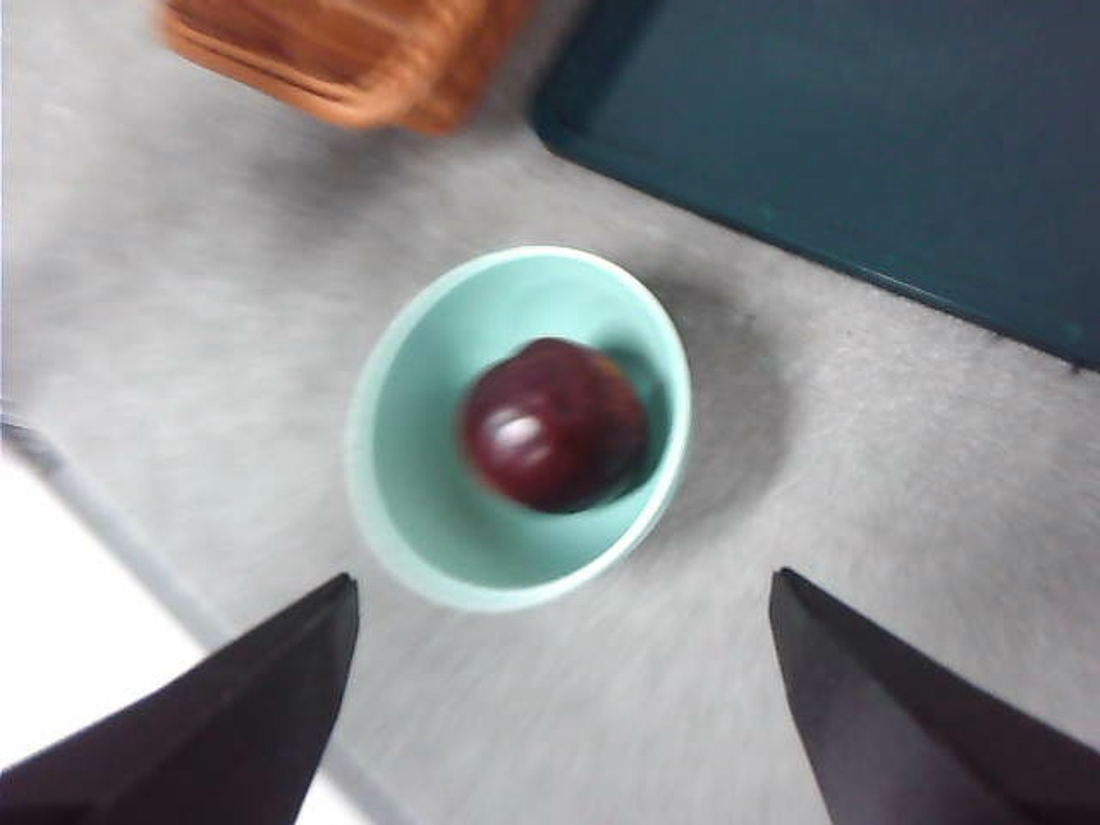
If claim one is that the bowl at [468, 549] is narrower than the plum and claim two is that the bowl at [468, 549] is wider than the plum, which is mistaken, claim two or claim one?
(A) claim two
(B) claim one
-> (B) claim one
Comparing the plum with the bowl at [468, 549], is it an error to call the plum the larger one?
(A) no
(B) yes
-> (B) yes
